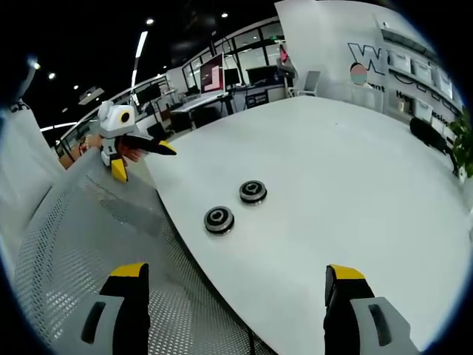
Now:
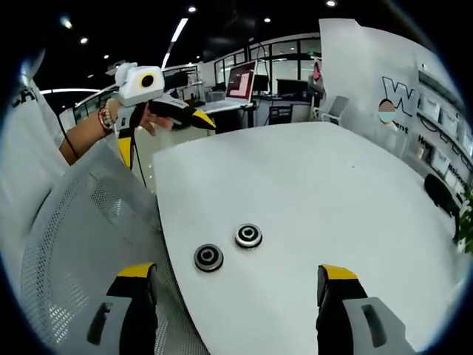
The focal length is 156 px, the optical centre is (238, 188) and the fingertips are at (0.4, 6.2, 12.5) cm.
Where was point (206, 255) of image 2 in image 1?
[216, 216]
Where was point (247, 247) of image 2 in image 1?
[253, 201]
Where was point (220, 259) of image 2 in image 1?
[230, 217]
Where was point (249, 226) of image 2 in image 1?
[252, 182]
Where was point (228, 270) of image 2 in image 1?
[240, 228]
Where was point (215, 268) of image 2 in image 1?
[227, 228]
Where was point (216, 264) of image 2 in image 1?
[227, 222]
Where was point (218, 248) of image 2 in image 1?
[226, 207]
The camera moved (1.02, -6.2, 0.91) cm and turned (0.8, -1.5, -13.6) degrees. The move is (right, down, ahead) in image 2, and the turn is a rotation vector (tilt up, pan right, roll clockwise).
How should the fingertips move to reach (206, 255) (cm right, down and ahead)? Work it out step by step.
Same point in image 1: (216, 216)
Lens distortion: too large to triangulate
Depth by eye ≈ 20.7 cm
Right of the camera ≈ -4.5 cm
Down from the camera ≈ 9.6 cm
From the fingertips = (right, down, depth) - fingertips = (-4.5, 9.6, 20.7) - (0.4, 6.2, 12.5) = (-4.9, 3.4, 8.2) cm
Between the fingers? no
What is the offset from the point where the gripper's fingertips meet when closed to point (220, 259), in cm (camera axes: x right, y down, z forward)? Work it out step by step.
Same point in image 1: (230, 217)
Lens distortion: too large to triangulate
Depth by eye ≈ 20.3 cm
Right of the camera ≈ -2.5 cm
Down from the camera ≈ 10.0 cm
From the fingertips = (right, down, depth) - fingertips = (-2.5, 10.0, 20.3) - (0.4, 6.2, 12.5) = (-2.9, 3.8, 7.8) cm
Between the fingers? no
